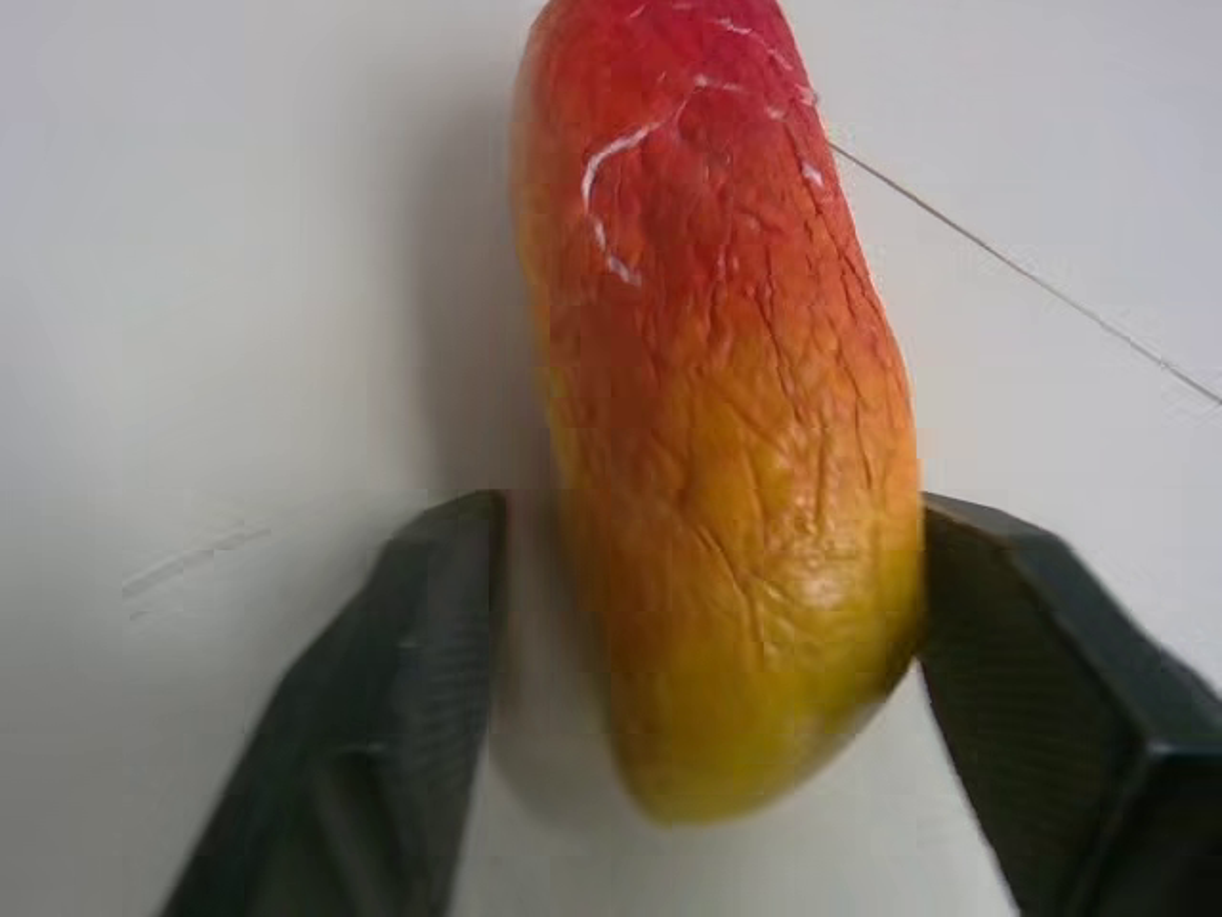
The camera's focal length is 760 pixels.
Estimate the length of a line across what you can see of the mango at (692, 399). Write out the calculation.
Real span: about 3.7 cm
Edges: (550, 423), (903, 365)
Span in the image = sqrt((903 - 550)^2 + (423 - 365)^2) = 358 px
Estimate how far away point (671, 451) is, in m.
0.071
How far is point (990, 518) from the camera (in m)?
0.080
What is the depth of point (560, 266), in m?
0.079
